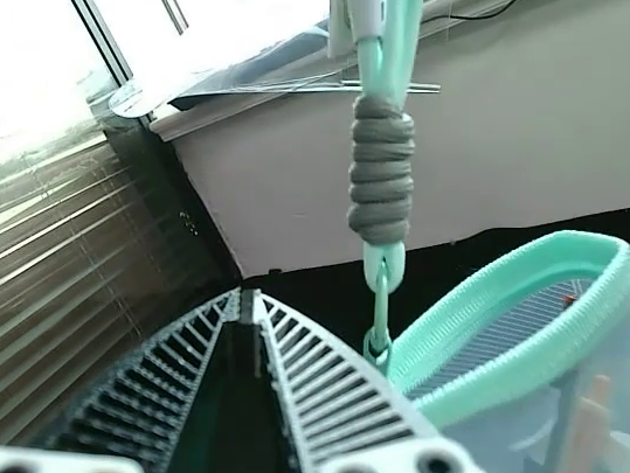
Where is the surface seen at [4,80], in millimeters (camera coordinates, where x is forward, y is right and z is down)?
(623, -376, -189)

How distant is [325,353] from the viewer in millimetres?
107

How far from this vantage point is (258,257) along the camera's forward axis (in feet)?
2.821

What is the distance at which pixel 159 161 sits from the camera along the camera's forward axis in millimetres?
804

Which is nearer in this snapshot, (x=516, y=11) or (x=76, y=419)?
(x=76, y=419)

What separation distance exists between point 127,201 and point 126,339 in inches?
7.62

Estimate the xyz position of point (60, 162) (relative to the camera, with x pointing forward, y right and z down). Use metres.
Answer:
(0.668, -0.328, -0.095)

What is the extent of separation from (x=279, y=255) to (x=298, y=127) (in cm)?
22.3

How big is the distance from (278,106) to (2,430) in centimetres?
49.7

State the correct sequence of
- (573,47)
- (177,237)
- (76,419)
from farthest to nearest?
(177,237)
(573,47)
(76,419)

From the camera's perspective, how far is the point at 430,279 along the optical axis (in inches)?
25.25

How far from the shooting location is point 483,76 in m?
0.600

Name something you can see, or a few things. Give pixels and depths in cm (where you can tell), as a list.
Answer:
- grey knotted cord [381, 175]
- pale wall [526, 123]: 60.8 cm

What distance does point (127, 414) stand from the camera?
90 mm

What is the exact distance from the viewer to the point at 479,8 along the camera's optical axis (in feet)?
1.884

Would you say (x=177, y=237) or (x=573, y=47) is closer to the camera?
(x=573, y=47)

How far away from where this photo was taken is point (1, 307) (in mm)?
580

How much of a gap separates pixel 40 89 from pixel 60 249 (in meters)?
0.207
